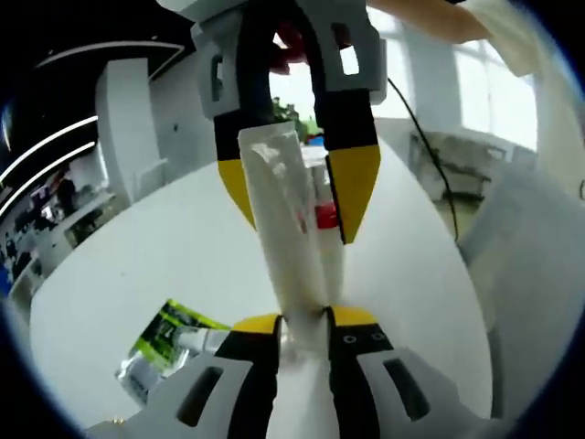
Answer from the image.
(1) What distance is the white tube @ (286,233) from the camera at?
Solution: roughly 8.1 cm
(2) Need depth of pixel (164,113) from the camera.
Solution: roughly 249.9 cm
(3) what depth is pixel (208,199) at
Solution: roughly 57.6 cm
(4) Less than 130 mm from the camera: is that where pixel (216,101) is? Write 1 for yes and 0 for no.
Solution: 1
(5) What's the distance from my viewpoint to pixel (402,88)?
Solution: roughly 164.6 cm
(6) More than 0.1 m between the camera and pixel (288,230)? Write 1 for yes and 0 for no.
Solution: 0
